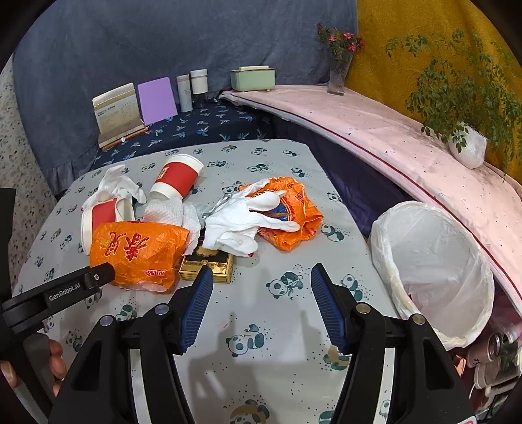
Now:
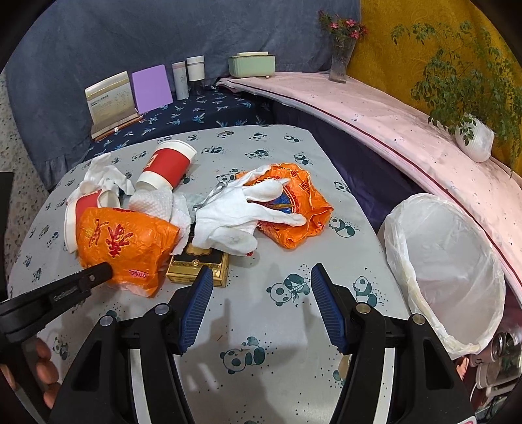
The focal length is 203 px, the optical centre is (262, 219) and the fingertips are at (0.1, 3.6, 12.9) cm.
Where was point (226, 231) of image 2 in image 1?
[231, 235]
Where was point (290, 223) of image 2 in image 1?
[286, 229]
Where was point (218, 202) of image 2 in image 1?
[224, 211]
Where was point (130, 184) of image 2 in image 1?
[142, 193]
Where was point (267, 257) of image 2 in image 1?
[266, 257]
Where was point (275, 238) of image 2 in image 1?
[273, 241]
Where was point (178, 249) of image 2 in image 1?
[189, 250]
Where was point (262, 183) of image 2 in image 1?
[262, 195]
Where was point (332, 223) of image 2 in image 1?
[323, 229]
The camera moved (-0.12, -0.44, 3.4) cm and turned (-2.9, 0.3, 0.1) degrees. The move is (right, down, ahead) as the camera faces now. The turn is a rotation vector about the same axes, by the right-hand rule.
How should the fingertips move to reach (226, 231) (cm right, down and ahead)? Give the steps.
Same point in image 1: (231, 235)
Lens distortion: small
With the camera's turn undone = (231, 235) rotated by (2.9, -0.3, -0.1) degrees = (230, 225)
Shift in y = 225 - 231 = -6 px, too small to triangulate
Depth: about 17.1 cm
Right of the camera = (x - centre x) * depth / focal length = (226 - 262) * 17.1 / 203 = -3.0 cm
Down from the camera = (y - centre y) * depth / focal length = (231 - 219) * 17.1 / 203 = 1.0 cm
Offset = (right, down, depth) - fingertips = (-3.0, 1.0, 17.1) - (0.1, 3.6, 12.9) = (-3.1, -2.6, 4.2) cm
Would the fingertips close on that exact spot? no
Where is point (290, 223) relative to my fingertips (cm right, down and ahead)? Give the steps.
Same point in image 1: (286, 229)
Lens distortion: small
With the camera's turn undone = (286, 229) rotated by (2.9, -0.3, -0.1) degrees = (285, 219)
Shift in x = 285 - 290 = -5 px, too small to triangulate
Depth: about 19.1 cm
Right of the camera = (x - centre x) * depth / focal length = (290 - 262) * 19.1 / 203 = 2.6 cm
Down from the camera = (y - centre y) * depth / focal length = (223 - 219) * 19.1 / 203 = 0.4 cm
Offset = (right, down, depth) - fingertips = (2.6, 0.4, 19.1) - (0.1, 3.6, 12.9) = (2.5, -3.2, 6.2) cm
Would the fingertips close on that exact spot? no
